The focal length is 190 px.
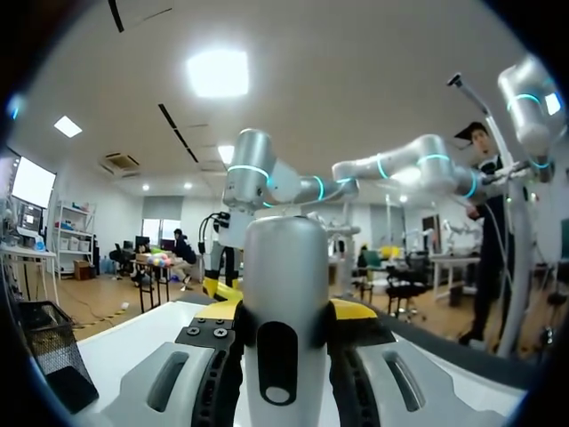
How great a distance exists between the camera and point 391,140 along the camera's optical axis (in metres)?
2.546

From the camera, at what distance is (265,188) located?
424 mm

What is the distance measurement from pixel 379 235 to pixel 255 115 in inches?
168.50

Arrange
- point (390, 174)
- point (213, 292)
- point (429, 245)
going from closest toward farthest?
1. point (213, 292)
2. point (390, 174)
3. point (429, 245)

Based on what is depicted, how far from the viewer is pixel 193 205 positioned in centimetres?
478.8

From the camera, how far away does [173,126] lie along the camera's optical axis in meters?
2.169

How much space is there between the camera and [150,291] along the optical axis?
1.590 metres

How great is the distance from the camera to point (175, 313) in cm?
39.4

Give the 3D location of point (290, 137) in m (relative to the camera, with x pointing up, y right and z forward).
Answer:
(1.294, 0.019, 2.753)

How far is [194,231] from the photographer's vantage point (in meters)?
4.659

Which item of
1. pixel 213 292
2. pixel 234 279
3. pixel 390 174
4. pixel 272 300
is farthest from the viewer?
pixel 390 174

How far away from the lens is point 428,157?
444 mm

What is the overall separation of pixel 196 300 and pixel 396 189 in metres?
5.212

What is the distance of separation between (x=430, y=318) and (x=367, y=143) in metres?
2.807

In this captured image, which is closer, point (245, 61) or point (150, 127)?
point (245, 61)

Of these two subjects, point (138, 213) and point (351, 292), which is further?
point (138, 213)

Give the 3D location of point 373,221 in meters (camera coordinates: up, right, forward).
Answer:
(-0.051, 2.343, 4.848)

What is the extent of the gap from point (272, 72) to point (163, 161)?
287.8cm

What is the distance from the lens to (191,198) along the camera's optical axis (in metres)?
4.827

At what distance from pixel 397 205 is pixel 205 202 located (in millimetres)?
5587

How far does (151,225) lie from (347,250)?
5.375 m

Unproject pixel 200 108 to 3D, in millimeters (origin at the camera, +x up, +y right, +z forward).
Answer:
(1448, -1153, 1945)
